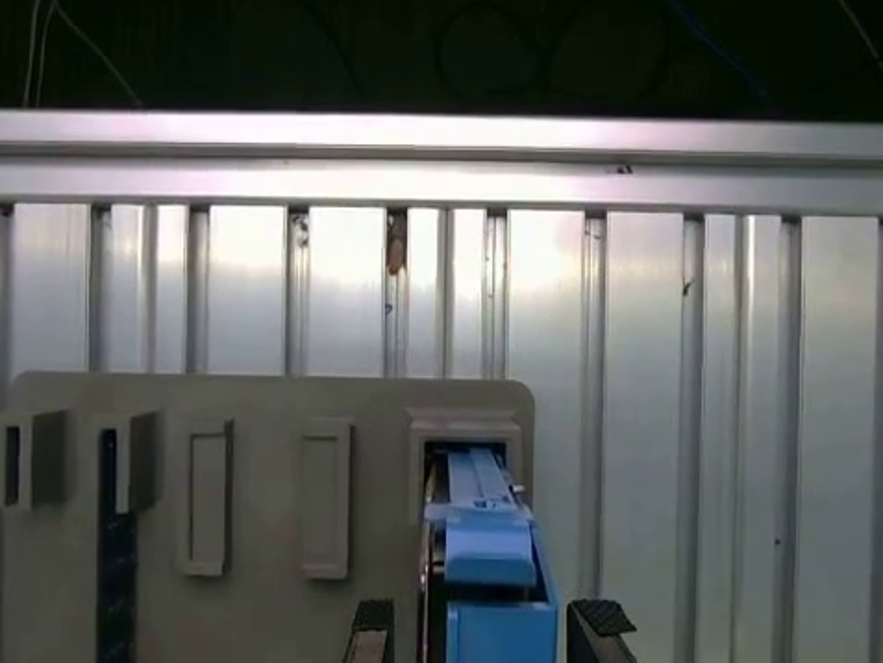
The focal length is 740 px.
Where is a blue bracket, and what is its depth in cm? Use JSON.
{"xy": [500, 632], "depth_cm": 13.6}
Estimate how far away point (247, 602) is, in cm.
28.7
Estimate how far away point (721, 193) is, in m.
0.30
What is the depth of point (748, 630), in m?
0.30
